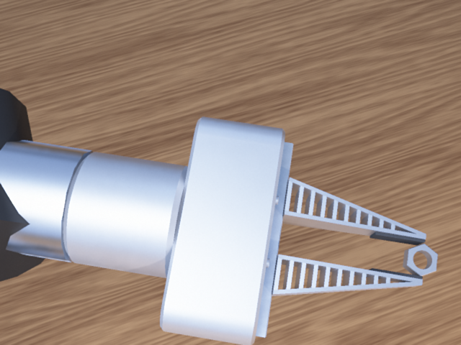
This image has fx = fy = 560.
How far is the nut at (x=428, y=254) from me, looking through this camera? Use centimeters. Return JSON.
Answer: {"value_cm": 31.2}
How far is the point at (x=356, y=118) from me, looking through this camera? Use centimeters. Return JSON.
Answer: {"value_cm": 73.8}
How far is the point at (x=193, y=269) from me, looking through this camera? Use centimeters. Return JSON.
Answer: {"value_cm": 28.8}
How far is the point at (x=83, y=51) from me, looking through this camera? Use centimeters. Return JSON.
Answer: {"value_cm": 79.1}
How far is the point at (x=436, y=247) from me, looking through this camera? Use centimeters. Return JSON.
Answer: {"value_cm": 65.3}
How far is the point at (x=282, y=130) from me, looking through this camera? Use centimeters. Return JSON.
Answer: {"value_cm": 31.2}
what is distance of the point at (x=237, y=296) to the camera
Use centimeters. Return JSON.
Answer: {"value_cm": 28.4}
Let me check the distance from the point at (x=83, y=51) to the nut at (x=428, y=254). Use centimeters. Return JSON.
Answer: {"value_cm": 61.3}
